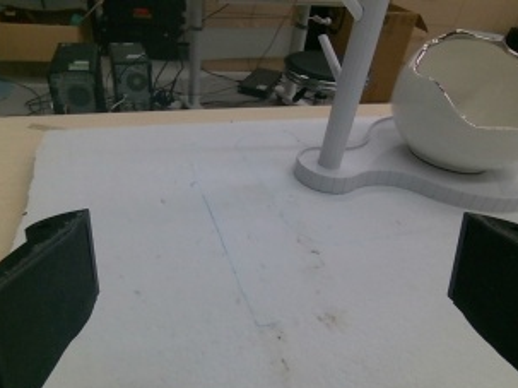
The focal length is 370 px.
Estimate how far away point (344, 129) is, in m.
0.312
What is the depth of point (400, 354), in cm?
20.7
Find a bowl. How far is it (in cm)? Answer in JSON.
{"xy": [481, 103], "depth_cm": 37.3}
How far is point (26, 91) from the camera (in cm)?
212.1
